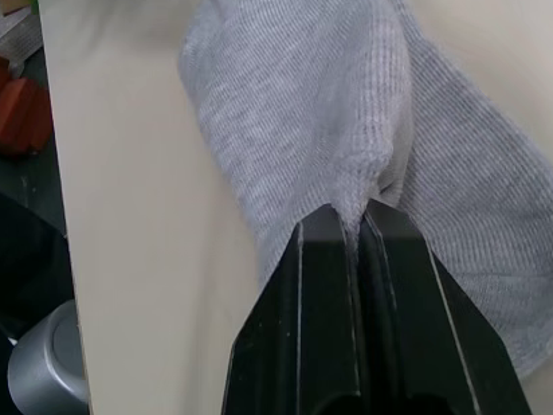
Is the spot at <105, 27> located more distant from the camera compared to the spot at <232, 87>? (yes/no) Yes.
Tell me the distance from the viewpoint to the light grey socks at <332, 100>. 13.3 centimetres.
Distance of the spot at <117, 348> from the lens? 19.0 centimetres.
